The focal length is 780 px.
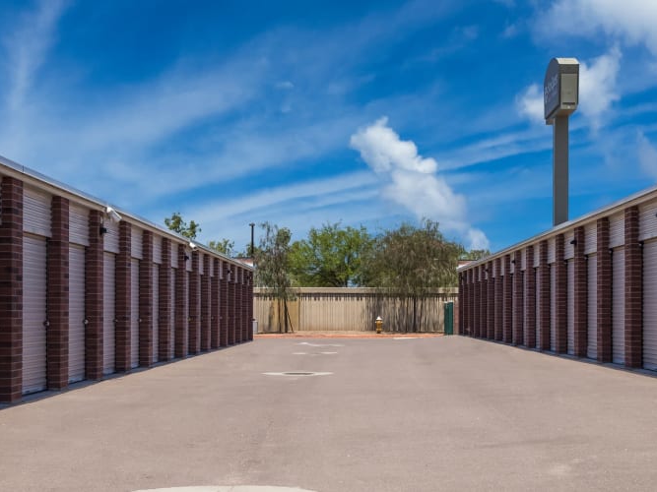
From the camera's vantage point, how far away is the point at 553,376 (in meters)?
16.0

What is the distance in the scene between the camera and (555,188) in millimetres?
35211

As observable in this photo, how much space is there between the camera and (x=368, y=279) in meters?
54.5

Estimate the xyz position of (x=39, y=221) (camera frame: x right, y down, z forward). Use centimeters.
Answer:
(-522, -44, 1436)

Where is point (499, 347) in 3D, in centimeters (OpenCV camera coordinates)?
(627, 373, 2816)

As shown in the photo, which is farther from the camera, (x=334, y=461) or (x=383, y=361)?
(x=383, y=361)

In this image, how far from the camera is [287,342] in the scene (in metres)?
35.8

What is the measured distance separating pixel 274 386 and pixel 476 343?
18087mm

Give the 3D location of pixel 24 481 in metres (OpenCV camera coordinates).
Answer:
(-2.64, 2.05, 6.88)

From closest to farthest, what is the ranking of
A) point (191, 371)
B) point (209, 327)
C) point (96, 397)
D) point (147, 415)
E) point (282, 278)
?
point (147, 415) → point (96, 397) → point (191, 371) → point (209, 327) → point (282, 278)

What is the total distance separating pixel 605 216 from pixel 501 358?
4.91 metres

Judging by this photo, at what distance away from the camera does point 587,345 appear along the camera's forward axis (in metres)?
22.5

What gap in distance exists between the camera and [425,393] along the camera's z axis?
1337cm

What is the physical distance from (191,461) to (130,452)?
0.83 metres

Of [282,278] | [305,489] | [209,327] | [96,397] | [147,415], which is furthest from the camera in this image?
[282,278]

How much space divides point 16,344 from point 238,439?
551 centimetres

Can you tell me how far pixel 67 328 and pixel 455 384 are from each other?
24.6 ft

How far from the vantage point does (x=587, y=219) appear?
21590 millimetres

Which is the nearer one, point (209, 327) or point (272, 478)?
point (272, 478)

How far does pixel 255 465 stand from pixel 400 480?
58.9 inches

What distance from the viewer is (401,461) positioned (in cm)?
754

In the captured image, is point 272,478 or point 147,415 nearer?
point 272,478

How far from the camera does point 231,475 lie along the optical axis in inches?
278
